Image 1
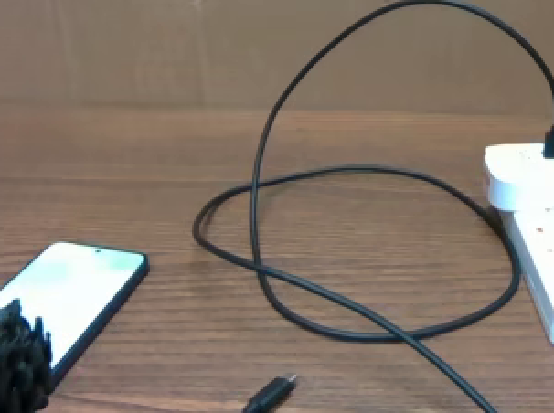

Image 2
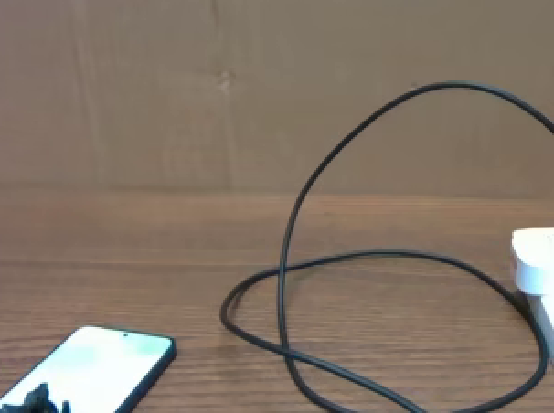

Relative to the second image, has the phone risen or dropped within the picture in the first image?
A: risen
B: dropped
A
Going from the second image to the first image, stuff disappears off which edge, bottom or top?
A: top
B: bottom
A
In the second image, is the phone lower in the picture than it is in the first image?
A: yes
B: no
A
